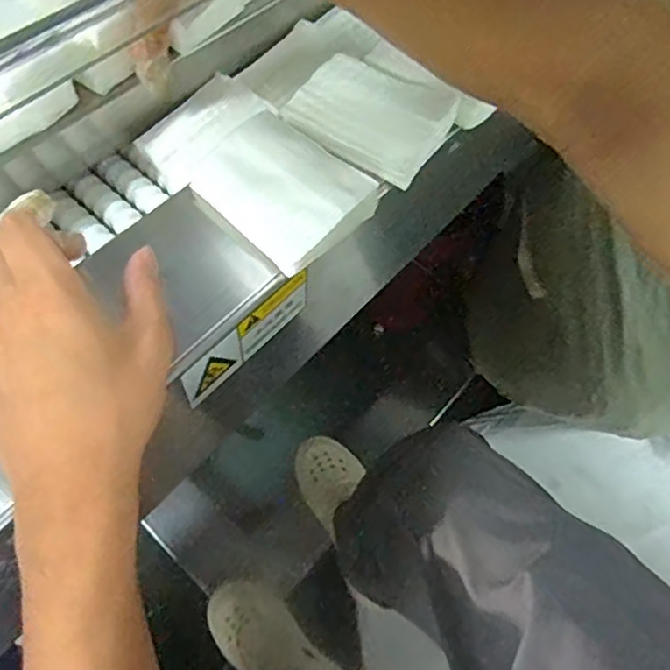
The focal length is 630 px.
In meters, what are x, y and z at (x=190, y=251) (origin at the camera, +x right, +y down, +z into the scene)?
(-0.117, -0.068, 0.500)

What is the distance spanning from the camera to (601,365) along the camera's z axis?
3.108 ft

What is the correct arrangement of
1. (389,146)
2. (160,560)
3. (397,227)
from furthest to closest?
(397,227) > (160,560) > (389,146)

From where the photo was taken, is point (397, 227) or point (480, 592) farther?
point (397, 227)

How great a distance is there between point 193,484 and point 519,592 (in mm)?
735

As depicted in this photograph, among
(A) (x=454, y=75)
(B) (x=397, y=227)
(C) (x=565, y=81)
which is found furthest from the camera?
(B) (x=397, y=227)

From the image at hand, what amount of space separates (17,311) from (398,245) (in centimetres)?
94.4

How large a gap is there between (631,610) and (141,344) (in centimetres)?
43.2

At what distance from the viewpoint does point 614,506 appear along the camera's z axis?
1267mm

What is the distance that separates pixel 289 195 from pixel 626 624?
40.9 cm

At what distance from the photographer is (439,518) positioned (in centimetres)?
55.8

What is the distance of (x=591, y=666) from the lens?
0.485 m

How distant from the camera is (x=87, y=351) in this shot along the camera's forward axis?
287 mm

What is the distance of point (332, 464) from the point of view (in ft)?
3.492

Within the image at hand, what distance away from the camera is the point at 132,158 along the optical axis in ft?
1.641

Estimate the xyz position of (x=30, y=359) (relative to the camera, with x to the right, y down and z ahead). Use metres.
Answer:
(-0.139, 0.011, 0.282)

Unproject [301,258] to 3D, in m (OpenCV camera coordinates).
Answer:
(-0.020, -0.046, 0.371)

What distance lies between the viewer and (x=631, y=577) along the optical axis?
0.532 meters

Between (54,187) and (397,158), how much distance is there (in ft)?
0.909

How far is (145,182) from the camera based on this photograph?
0.491 meters

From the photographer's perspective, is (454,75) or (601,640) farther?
(601,640)

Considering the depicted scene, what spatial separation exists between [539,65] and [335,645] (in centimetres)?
103.2
